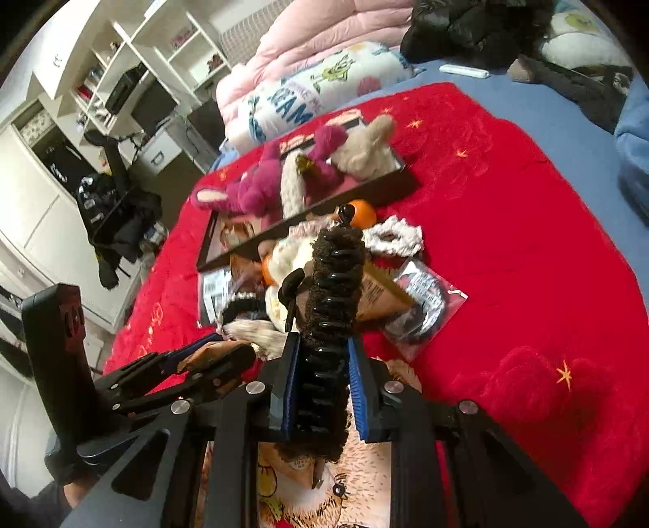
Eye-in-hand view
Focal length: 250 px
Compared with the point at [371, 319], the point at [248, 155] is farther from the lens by 44.8 centimeters.
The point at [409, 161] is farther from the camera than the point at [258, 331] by 10.9 centimeters.
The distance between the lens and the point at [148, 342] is 35.6 centimeters.
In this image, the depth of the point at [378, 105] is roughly 46.2 centimeters.
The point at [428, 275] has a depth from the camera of 18.8 centimeters.
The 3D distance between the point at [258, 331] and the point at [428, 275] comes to 14.4 centimeters.
